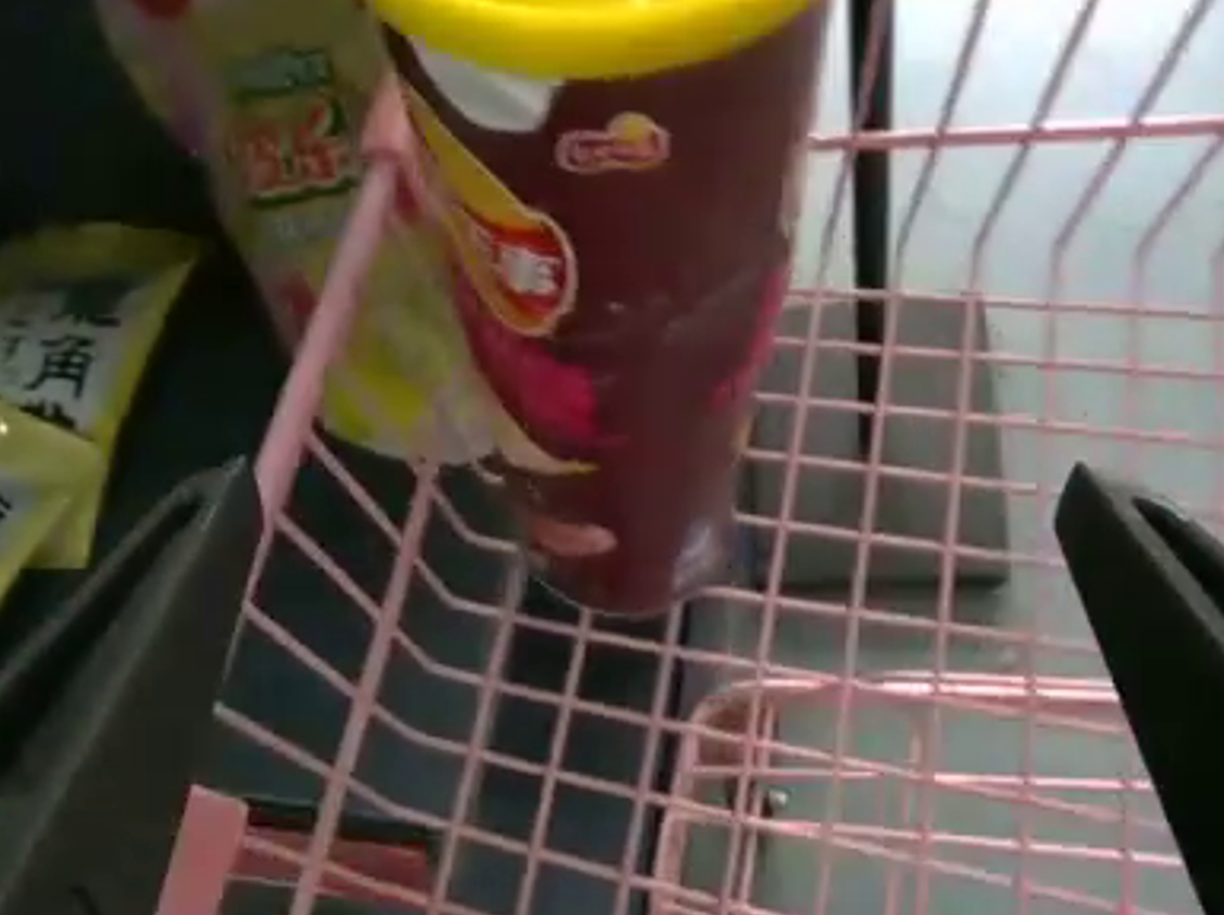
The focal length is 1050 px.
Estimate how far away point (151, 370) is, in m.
0.53
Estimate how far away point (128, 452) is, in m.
0.51
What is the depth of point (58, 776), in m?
0.08
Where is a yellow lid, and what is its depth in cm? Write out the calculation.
Location: (532, 17)
Opposite edges: (383, 19), (790, 19)
Size in pixels = 790 - 383 = 407 px
True size: about 4.9 cm
Distance from the camera = focal length * true size / size in pixels = 1050 * 4.9 / 407 = 12.6 cm
